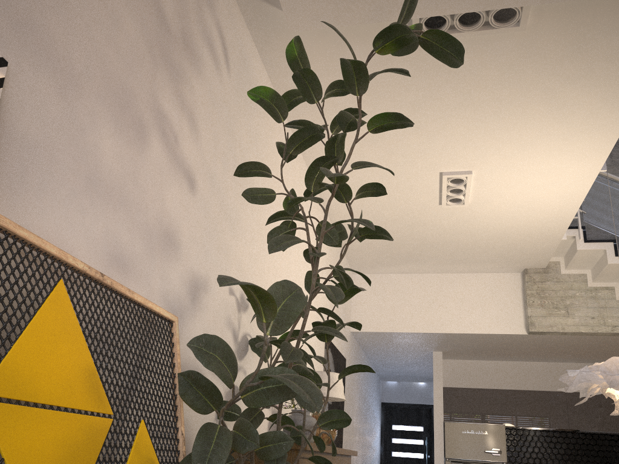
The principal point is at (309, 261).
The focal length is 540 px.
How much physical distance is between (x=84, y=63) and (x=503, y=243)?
5.34 metres

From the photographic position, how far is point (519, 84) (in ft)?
11.8

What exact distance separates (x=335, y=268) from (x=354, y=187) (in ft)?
10.2

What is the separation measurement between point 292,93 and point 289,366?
1663 millimetres

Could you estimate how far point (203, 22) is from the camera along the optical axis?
8.67 ft

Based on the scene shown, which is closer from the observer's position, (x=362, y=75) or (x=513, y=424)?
(x=362, y=75)

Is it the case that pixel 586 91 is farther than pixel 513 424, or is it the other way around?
pixel 513 424

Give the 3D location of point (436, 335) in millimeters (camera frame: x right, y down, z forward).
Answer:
(1678, 975, 7091)

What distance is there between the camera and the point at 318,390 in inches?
58.8

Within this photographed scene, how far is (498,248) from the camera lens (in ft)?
20.7

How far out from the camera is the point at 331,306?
19.4 feet

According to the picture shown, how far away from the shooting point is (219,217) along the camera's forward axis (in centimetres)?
281

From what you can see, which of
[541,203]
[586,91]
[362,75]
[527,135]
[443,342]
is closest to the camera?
[362,75]

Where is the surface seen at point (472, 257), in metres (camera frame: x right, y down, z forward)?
(2.01, -0.05, 6.61)

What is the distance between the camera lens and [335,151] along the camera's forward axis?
8.70ft

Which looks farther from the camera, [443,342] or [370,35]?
[443,342]

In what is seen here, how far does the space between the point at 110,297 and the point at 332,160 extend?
4.39 feet

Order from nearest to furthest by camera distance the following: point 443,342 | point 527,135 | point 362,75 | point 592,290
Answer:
1. point 362,75
2. point 527,135
3. point 592,290
4. point 443,342

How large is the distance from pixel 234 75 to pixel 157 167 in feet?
3.71

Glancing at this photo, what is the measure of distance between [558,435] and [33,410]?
8.26 metres

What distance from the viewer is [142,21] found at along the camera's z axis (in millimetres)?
2080

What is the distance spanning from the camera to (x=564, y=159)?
4.42 metres

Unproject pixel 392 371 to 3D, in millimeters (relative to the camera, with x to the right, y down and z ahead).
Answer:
(1563, 2082, 10140)
